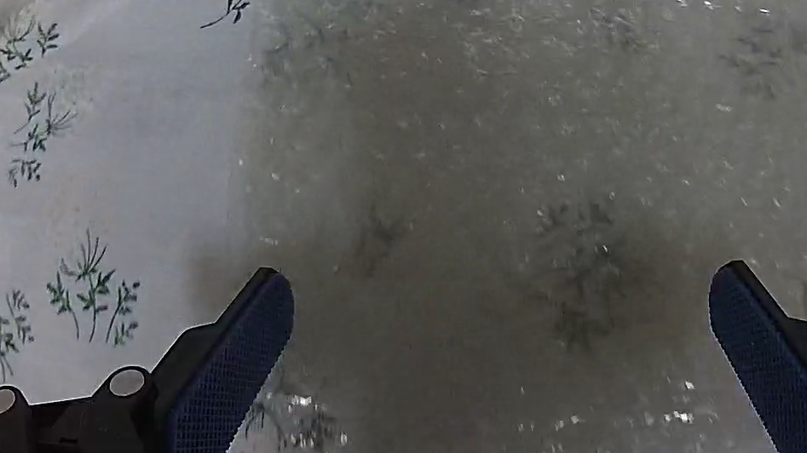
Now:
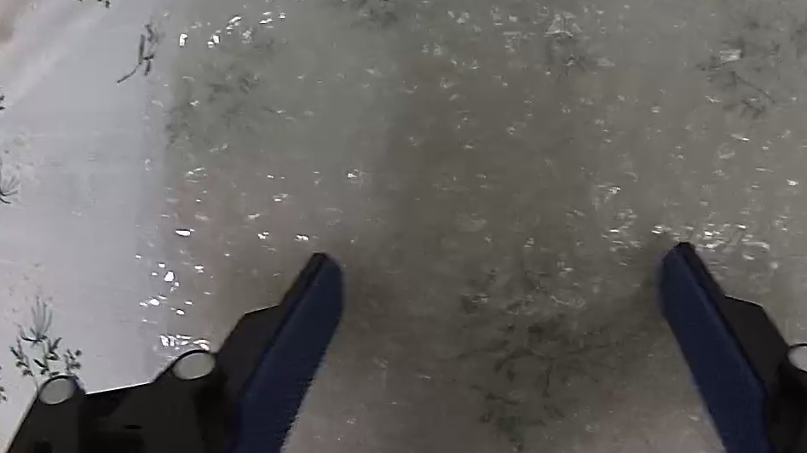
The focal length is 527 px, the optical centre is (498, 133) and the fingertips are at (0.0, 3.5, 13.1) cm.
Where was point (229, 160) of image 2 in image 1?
[324, 102]
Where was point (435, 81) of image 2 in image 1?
[517, 50]
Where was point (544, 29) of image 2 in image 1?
[607, 19]
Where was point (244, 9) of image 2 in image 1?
out of view
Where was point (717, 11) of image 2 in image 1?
[737, 20]
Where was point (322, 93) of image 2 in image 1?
[417, 50]
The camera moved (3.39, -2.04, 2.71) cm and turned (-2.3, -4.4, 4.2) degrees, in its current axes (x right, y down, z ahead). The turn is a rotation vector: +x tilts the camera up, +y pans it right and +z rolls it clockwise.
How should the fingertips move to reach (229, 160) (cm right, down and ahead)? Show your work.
In image 1: (324, 102)
Lens distortion: too large to triangulate
Depth ≈ 13.6 cm
Right of the camera ≈ -7.7 cm
Down from the camera ≈ 0.8 cm
From the fingertips = (right, down, depth) − fingertips = (-7.7, 0.8, 13.6) − (0.0, 3.5, 13.1) = (-7.7, -2.7, 0.5) cm
Between the fingers? no
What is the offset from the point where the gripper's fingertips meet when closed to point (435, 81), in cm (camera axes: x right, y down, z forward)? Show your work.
In image 1: (517, 50)
Lens distortion: small
Corrected for the turn = (517, 50) rotated by (2.3, 4.4, -4.2) degrees = (551, 25)
Parallax in x = 551 − 435 = 116 px
Pixels from centre = 551 − 498 = 53 px
Depth = (focal length × move right − pixels from centre × move ahead) ÷ parallax = (527 × 3.39 − 53 × 2.71) ÷ 116 = (1786.53 − 143.63) ÷ 116 = 1642.9 ÷ 116 = 14.2 cm
Right of the camera = (x − centre x) × depth ÷ focal length = (435 − 498) × 14.2 ÷ 527 = -1.7 cm
Down from the camera = (y − centre y) × depth ÷ focal length = (81 − 133) × 14.2 ÷ 527 = -1.4 cm
From the fingertips = (right, down, depth) − fingertips = (-1.7, -1.4, 14.2) − (0.0, 3.5, 13.1) = (-1.7, -4.9, 1.1) cm
Between the fingers? no
